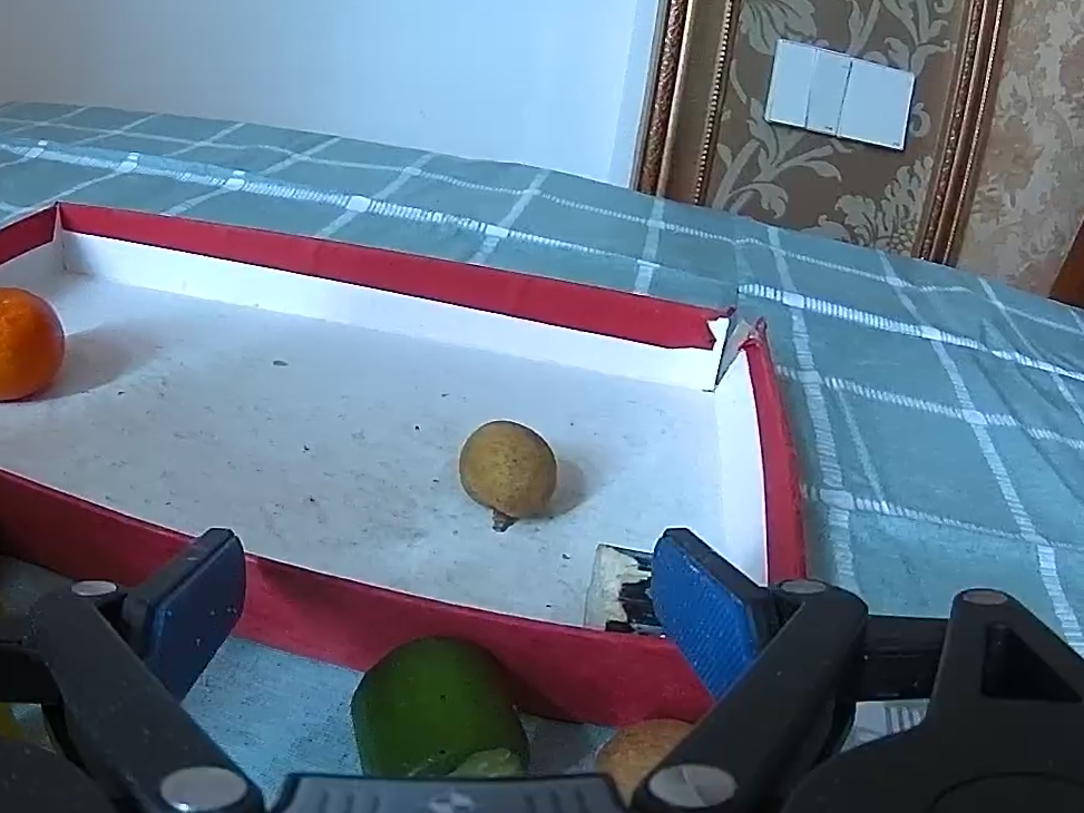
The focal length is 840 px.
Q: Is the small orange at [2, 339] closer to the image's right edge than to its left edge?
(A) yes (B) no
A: B
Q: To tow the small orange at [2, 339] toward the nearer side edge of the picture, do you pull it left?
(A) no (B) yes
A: B
